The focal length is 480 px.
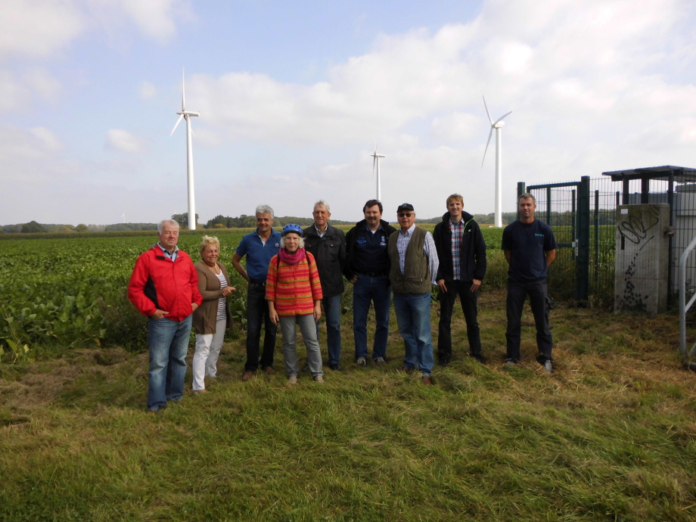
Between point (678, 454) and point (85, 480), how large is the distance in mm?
4121

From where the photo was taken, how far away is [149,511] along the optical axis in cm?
301

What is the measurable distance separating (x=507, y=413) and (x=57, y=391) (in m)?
4.60

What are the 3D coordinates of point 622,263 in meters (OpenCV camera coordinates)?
(4.55, 0.04, 8.01)

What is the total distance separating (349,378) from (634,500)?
2.94 meters

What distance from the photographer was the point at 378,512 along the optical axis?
2.91 m

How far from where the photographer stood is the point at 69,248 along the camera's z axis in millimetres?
27766

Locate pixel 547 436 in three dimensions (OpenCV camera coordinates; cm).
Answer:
(152, 134, 370)

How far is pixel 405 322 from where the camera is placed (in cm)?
560

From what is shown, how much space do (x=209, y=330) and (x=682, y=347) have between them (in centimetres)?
539

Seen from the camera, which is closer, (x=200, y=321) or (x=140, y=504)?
(x=140, y=504)

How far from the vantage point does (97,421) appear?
435 centimetres

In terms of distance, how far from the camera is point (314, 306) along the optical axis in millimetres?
5402

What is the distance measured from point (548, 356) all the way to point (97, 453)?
460cm

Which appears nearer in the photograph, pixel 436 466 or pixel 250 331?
pixel 436 466

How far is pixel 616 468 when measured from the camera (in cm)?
317

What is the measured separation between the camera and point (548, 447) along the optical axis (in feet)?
11.6

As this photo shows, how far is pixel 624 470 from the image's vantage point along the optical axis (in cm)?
314

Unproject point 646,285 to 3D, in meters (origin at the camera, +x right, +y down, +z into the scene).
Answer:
(4.75, 0.39, 7.70)

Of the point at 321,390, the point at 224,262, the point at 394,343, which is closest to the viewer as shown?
the point at 321,390

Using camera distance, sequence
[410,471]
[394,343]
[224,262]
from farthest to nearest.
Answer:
[224,262] > [394,343] > [410,471]

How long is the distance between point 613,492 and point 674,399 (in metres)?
1.99

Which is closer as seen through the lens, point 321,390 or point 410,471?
point 410,471
